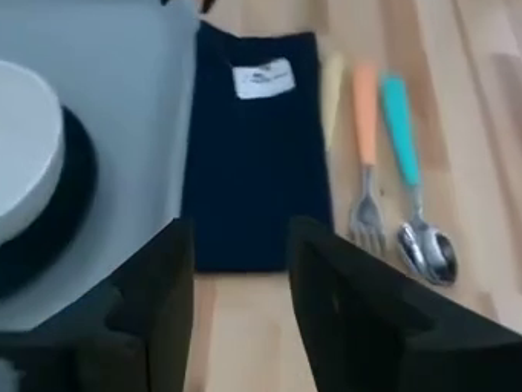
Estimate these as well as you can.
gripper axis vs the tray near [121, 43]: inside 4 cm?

No.

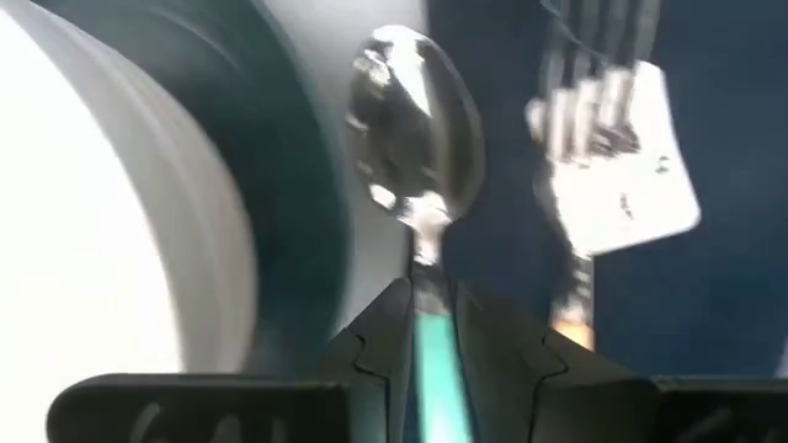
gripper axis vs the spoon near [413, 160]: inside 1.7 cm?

No.

